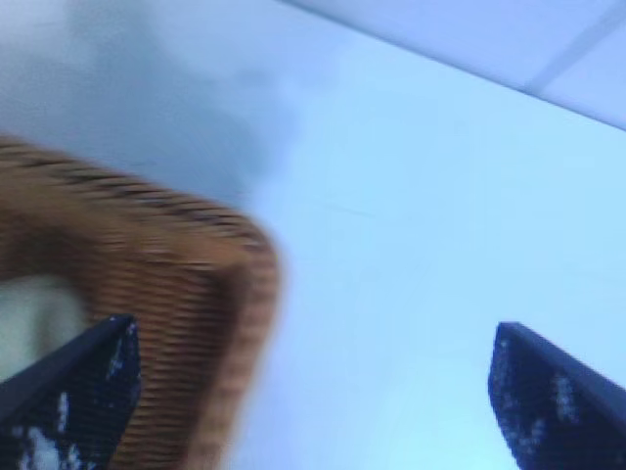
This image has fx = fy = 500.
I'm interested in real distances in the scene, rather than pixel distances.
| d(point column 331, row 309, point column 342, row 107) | 13.3 centimetres |
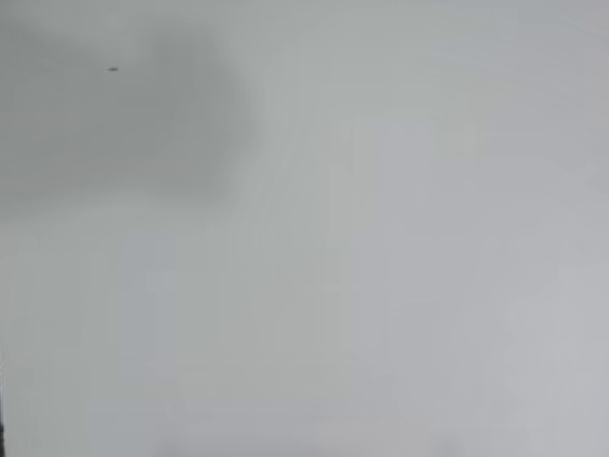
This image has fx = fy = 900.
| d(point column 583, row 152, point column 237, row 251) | 11.4 centimetres |
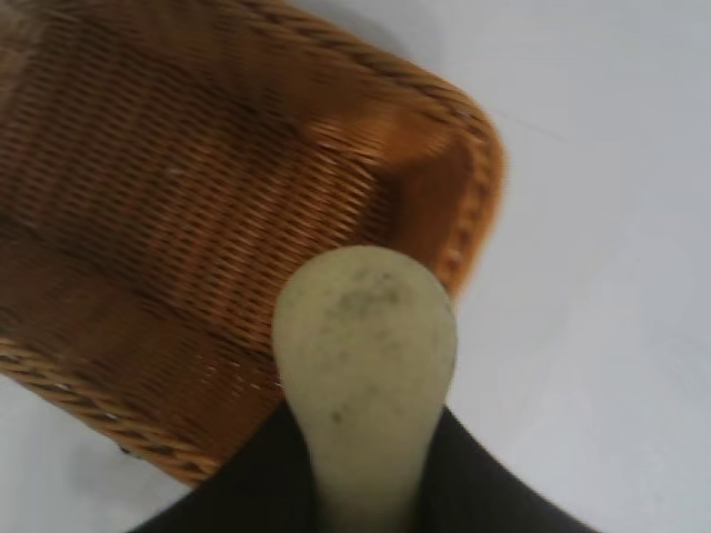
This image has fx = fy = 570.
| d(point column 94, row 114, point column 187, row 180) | 5.3 centimetres |
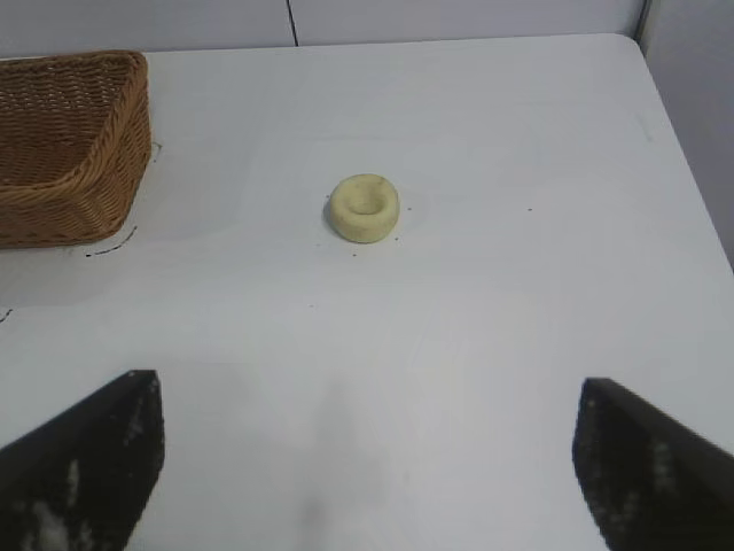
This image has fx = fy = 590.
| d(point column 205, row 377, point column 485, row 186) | 29.9 centimetres |
